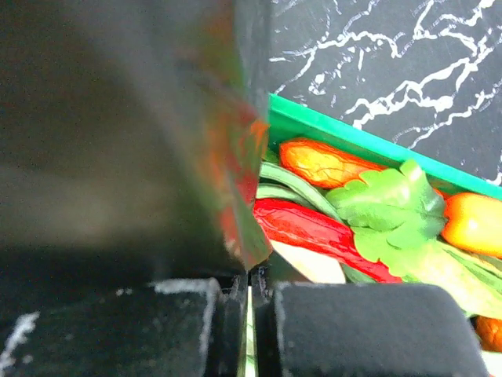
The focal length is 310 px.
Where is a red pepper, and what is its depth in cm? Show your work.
Location: (288, 223)
Edges: (323, 254), (336, 222)
Size in pixels = sqrt((336 - 323)**2 + (254 - 222)**2) = 35 px
Real size ~ 2.6 cm
Depth = focal length * real size / size in pixels = 310 * 2.6 / 35 = 23.0 cm
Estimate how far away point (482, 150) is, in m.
0.32
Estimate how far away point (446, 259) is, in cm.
23.8
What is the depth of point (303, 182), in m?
0.23
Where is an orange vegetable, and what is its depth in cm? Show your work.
Location: (473, 229)
Edges: (470, 250), (479, 194)
Size in pixels = sqrt((479 - 470)**2 + (250 - 194)**2) = 57 px
Real size ~ 4.4 cm
Depth = focal length * real size / size in pixels = 310 * 4.4 / 57 = 23.9 cm
